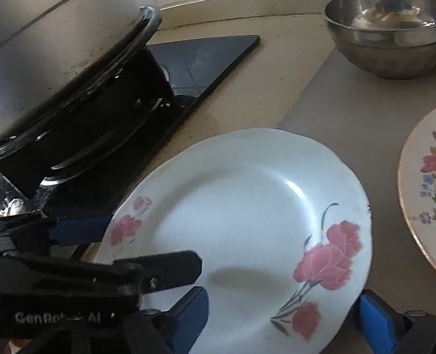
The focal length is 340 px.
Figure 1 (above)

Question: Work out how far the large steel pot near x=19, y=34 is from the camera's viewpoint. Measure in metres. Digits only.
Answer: 0.216

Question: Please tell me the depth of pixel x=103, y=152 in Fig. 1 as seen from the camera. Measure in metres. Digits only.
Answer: 0.323

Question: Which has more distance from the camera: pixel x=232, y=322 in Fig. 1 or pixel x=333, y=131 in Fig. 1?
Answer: pixel x=333, y=131 in Fig. 1

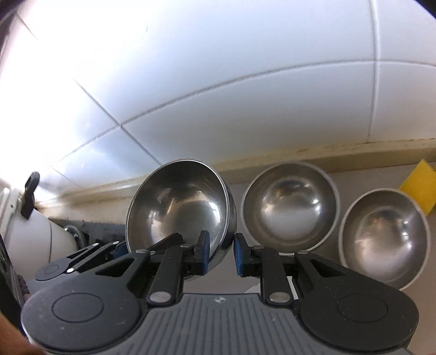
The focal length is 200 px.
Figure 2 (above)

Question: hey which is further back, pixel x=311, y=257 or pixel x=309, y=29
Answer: pixel x=309, y=29

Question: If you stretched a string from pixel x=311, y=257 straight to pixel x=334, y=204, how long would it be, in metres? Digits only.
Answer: 0.139

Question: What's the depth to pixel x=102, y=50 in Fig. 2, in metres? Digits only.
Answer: 0.147

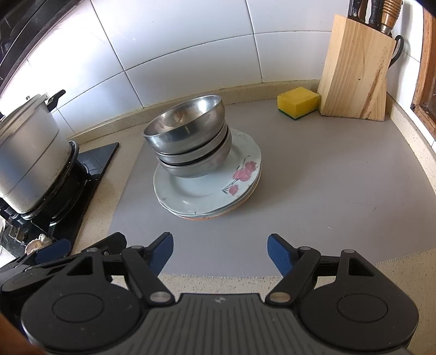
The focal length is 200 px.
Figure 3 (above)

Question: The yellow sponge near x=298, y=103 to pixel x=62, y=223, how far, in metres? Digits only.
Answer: 0.588

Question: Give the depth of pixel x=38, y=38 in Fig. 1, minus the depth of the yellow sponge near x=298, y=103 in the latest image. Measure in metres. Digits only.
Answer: -0.120

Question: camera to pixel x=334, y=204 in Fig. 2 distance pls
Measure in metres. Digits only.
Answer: 0.193

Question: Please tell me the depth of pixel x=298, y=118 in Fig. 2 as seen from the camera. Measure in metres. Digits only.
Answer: 0.211

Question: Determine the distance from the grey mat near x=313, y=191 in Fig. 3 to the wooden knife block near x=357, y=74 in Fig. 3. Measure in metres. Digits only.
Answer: 0.247

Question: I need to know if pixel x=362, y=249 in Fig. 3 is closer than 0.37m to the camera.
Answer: Yes

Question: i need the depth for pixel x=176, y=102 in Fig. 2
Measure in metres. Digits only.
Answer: 0.213

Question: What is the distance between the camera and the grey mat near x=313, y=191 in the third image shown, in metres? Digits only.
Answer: 0.271

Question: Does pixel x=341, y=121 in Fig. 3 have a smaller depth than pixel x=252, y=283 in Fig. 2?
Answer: No

